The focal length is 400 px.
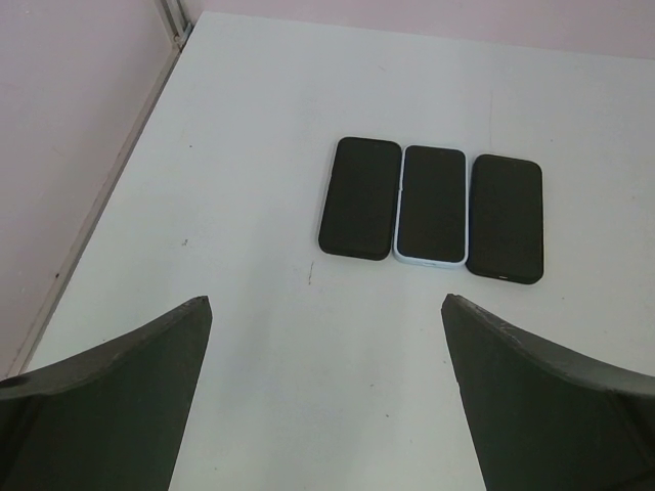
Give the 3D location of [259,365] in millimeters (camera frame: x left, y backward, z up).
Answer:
(67, -373, -109)

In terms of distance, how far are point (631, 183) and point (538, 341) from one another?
476 mm

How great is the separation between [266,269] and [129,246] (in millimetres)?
153

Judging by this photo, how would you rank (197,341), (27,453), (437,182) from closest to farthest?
(27,453)
(197,341)
(437,182)

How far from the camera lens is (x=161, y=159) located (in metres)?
0.48

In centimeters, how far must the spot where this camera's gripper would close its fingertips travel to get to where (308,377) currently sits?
24.2

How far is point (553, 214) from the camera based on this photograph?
44.0 cm

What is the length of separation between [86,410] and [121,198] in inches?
17.13

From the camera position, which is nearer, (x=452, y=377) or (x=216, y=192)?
(x=452, y=377)

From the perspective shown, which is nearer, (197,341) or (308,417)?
(197,341)

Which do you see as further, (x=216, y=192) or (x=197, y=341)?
(x=216, y=192)

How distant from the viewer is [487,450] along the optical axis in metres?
0.11

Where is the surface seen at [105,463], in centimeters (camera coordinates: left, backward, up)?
(4.6, -8.1, -4.4)

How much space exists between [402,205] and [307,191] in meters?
0.11

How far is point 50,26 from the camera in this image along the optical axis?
15.75 inches

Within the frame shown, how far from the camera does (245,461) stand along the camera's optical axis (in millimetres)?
339

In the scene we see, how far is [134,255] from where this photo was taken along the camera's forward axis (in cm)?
42.3

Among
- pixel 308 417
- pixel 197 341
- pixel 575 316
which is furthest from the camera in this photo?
pixel 575 316

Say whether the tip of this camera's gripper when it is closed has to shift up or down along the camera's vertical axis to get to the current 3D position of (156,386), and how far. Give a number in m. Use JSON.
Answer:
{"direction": "down", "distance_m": 0.018}

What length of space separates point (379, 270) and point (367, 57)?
313 mm

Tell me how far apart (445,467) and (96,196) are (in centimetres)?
49.6

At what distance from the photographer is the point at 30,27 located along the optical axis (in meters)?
0.38

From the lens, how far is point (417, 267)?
41.4 cm

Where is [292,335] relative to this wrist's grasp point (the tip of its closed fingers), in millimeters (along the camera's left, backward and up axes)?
(36, -236, -65)

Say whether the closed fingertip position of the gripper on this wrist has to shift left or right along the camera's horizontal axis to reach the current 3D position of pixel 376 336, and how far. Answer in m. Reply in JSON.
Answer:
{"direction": "right", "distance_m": 0.045}

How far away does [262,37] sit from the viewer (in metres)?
0.56

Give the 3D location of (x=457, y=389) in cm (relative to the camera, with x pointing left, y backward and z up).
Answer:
(-11.6, -36.3, -12.8)
